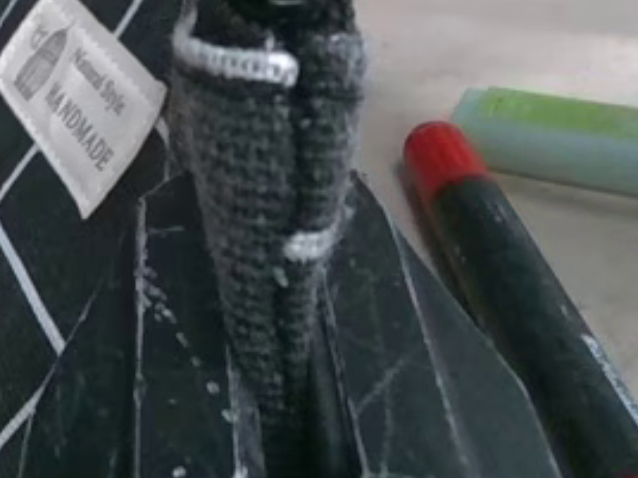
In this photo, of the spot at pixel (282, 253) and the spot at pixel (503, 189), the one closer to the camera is the spot at pixel (282, 253).
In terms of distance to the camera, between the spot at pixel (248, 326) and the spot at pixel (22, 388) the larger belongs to the spot at pixel (22, 388).
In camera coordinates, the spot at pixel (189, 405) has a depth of 0.060 m.
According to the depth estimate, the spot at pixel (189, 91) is 0.063 m from the camera.
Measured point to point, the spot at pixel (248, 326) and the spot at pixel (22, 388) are 0.082 m apart.
